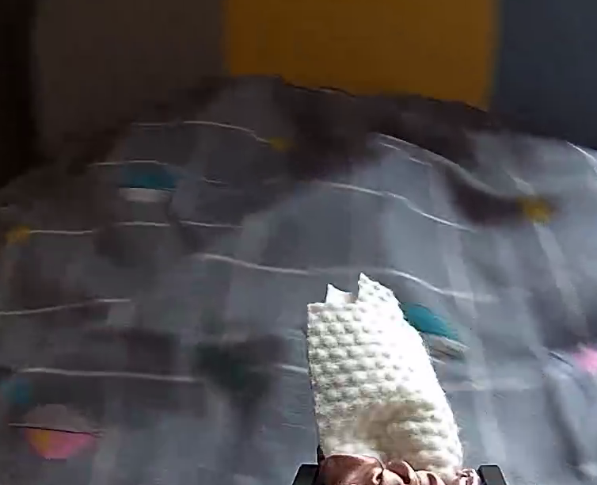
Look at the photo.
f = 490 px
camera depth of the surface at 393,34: 651 millimetres
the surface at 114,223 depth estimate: 522 millimetres
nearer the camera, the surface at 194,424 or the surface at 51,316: The surface at 194,424
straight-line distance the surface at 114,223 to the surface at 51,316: 125 millimetres
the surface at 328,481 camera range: 103 millimetres
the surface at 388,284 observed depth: 432 millimetres
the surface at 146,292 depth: 418 millimetres
